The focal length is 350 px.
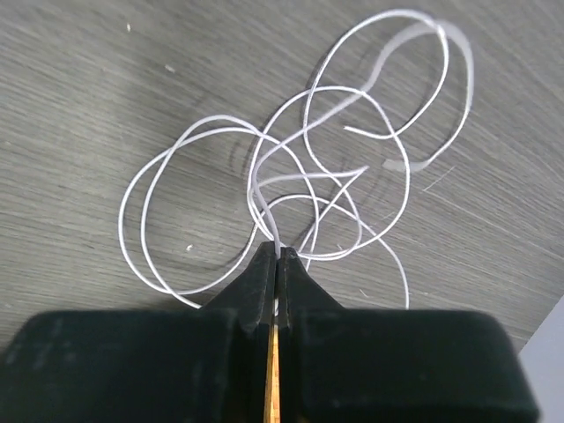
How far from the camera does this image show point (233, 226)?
0.19 metres

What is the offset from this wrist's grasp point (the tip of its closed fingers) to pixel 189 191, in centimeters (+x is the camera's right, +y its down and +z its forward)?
(-4.5, -2.8, 2.6)

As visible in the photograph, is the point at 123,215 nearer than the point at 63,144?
No

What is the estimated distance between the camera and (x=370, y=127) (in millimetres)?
195

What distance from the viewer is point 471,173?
23.6 centimetres

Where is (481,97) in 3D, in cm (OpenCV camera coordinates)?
(12.3, -7.1, 21.3)

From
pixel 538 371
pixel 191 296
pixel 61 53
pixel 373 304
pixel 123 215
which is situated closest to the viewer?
pixel 61 53

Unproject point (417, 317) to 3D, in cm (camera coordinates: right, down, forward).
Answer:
(1.3, 1.1, 3.4)

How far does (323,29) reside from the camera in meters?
0.17

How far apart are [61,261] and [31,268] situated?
0.01 m

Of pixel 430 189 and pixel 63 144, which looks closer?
pixel 63 144

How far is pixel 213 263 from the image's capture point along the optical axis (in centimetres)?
19.6

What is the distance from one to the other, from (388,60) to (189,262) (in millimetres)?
153

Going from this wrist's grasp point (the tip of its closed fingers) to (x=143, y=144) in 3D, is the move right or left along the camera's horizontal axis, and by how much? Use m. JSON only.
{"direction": "left", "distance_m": 0.062}

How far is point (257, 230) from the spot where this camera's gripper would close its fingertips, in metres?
0.05

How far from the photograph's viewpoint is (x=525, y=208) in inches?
10.68

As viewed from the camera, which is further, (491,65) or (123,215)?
(491,65)

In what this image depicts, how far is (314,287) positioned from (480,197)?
207 mm

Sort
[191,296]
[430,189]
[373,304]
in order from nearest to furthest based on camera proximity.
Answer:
1. [191,296]
2. [430,189]
3. [373,304]

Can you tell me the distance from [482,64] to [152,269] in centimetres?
22.3

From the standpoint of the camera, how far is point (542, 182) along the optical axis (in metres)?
0.27

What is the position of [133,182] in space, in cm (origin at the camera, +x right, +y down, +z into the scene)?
(-7.1, -1.4, 16.4)

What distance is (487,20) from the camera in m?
0.19

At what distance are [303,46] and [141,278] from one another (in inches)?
5.70

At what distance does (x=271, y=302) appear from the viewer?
0.277ft

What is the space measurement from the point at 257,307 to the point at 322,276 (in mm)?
155

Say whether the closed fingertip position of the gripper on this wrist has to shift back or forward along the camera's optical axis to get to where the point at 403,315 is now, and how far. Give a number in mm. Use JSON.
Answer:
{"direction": "back", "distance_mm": 115}
